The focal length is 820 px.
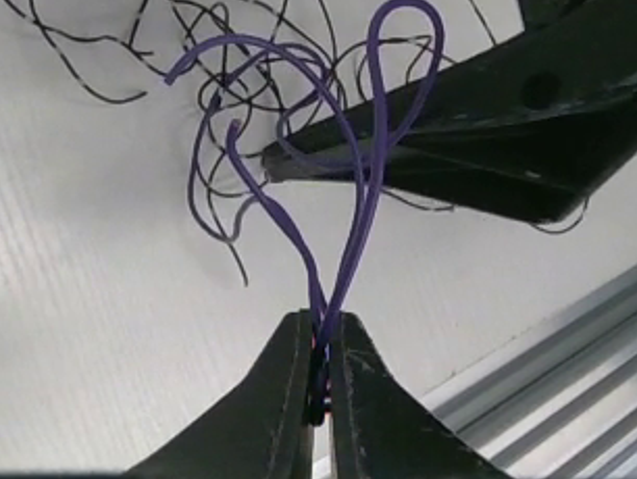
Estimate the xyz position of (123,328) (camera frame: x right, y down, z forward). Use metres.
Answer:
(-0.079, 0.035, 0.323)

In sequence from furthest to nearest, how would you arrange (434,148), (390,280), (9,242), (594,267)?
(594,267) → (390,280) → (9,242) → (434,148)

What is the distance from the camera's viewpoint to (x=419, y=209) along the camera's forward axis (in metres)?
0.41

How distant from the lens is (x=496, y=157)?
190 mm

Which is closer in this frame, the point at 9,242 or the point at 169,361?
the point at 9,242

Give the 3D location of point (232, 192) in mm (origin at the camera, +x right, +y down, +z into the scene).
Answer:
(-39, -20, 350)

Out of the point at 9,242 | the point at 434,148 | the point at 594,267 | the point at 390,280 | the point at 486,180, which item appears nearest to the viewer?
the point at 434,148

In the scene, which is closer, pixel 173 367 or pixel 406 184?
pixel 406 184

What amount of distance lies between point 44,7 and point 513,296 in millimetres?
273

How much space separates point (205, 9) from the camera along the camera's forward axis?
34.5cm

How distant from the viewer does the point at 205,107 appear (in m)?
0.34

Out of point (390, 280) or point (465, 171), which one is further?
point (390, 280)

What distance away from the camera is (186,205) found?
1.111ft

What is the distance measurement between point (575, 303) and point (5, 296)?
0.31 m

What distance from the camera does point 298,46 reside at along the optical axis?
1.205 feet

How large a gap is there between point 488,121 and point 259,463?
109 mm

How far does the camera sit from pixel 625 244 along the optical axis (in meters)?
0.49

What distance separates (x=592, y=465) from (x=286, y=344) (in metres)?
0.40

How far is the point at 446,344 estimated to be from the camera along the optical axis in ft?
1.35

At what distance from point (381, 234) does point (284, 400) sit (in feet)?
0.98

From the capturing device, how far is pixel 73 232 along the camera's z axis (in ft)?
1.03

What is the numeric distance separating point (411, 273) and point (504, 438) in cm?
10.8

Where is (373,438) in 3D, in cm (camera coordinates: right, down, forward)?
(0.5, 2.1, 8.6)
